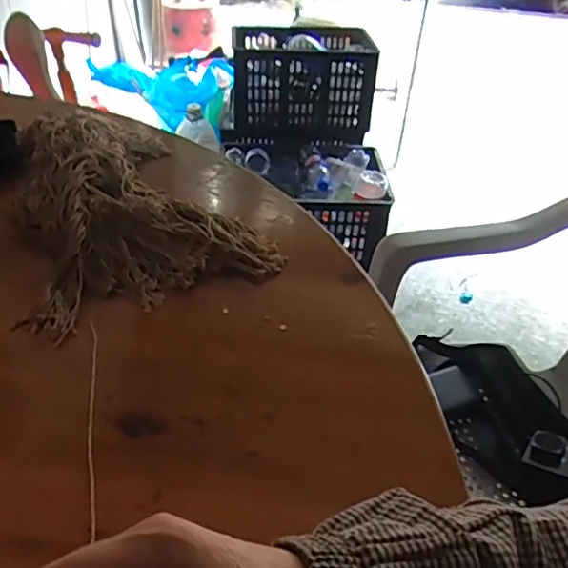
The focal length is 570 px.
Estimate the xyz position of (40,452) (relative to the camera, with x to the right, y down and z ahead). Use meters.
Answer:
(-0.169, 0.117, 0.395)

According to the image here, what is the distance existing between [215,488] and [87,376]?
140 mm

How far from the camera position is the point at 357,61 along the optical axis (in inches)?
63.99

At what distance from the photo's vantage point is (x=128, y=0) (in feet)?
7.89

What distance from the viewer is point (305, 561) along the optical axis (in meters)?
0.24

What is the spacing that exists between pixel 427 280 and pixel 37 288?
4.647 feet

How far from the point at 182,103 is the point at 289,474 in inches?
76.71

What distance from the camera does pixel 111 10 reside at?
240.5 centimetres

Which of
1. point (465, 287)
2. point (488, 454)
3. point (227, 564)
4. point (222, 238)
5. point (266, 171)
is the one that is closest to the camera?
point (227, 564)

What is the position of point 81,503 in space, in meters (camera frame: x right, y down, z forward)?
(-0.130, 0.141, 0.367)

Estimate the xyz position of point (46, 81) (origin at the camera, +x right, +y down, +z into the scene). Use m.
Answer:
(-0.558, -0.475, 1.338)

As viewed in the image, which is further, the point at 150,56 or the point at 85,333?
the point at 150,56

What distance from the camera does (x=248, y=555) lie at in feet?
0.75

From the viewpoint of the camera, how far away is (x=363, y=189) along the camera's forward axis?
156.3cm

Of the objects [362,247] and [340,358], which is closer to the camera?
[340,358]

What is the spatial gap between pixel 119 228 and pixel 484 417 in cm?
64.0

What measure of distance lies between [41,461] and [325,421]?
0.20m

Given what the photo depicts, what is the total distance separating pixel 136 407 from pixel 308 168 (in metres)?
1.33

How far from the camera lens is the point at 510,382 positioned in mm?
918

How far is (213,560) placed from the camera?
21.4 centimetres

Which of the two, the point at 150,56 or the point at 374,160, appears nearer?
the point at 374,160

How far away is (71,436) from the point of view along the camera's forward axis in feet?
1.33

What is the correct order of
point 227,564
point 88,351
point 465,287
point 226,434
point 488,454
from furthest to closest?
point 465,287 → point 488,454 → point 88,351 → point 226,434 → point 227,564
